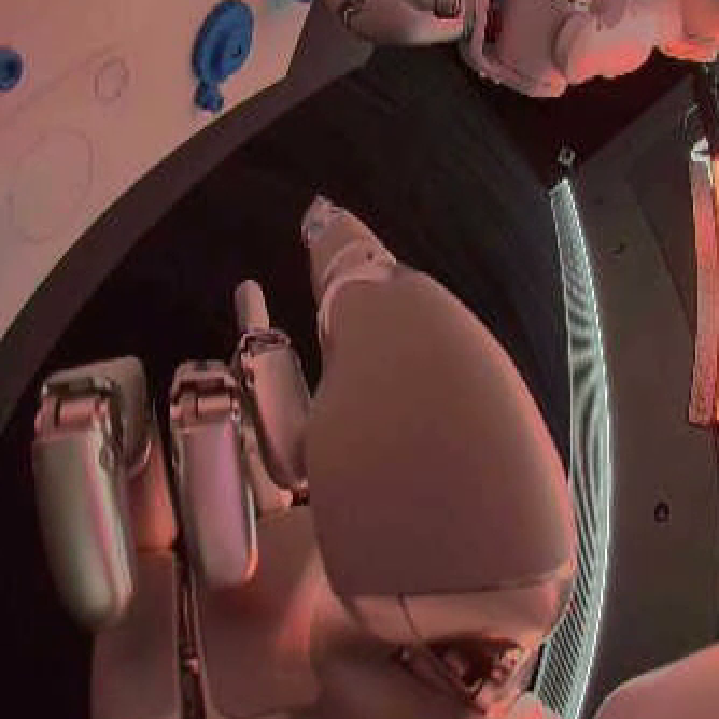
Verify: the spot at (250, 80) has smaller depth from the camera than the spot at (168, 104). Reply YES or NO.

NO

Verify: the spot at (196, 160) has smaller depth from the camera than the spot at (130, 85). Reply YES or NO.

NO

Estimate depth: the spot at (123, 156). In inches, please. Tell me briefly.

Around 5.7 inches.

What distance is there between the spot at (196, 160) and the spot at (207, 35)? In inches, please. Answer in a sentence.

That's roughly 5.8 inches.

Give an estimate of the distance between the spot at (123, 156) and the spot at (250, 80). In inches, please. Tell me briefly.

~6.6 inches

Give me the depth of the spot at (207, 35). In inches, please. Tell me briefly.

5.3 inches.

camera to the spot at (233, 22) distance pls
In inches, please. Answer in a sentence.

The spot at (233, 22) sits about 5.5 inches away.

